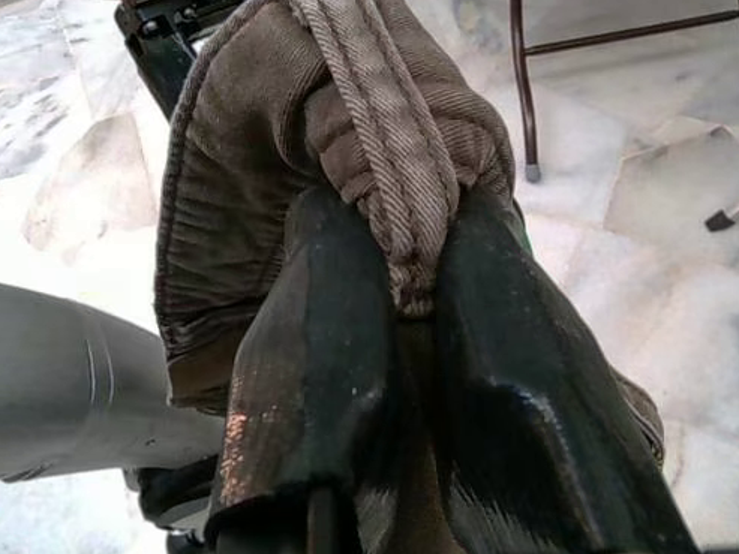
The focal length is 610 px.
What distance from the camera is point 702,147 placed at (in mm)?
1023

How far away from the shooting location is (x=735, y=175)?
98.6 centimetres

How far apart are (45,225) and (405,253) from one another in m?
1.21

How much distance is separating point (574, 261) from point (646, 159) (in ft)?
0.81

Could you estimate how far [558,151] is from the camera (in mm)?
1051

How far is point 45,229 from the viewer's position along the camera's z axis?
110.6 centimetres

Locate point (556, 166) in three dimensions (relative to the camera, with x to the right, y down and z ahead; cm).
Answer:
(32.3, -19.1, 103.4)

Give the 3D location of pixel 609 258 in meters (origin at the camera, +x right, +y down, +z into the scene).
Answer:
(0.371, -0.030, 0.937)

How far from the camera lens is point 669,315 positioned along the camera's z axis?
884 mm

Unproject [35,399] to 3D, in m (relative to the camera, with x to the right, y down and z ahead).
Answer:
(-0.143, 0.052, 0.259)

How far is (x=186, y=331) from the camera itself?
5.10 inches

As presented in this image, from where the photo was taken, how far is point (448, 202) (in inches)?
2.74

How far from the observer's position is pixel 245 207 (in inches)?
4.28

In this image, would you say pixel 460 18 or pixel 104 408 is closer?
pixel 104 408

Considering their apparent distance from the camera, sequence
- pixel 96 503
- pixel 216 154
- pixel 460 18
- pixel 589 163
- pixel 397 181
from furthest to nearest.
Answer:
pixel 460 18 > pixel 589 163 > pixel 96 503 > pixel 216 154 > pixel 397 181

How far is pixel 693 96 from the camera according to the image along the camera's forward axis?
108.7 cm

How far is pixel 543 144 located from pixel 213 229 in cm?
103.4

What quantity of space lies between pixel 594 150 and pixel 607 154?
0.02 m

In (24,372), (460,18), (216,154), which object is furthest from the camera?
(460,18)

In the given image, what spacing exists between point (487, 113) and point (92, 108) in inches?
54.82

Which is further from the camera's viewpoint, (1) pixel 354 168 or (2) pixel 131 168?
(2) pixel 131 168

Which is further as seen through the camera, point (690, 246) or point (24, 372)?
point (690, 246)

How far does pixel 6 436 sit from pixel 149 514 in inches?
6.76
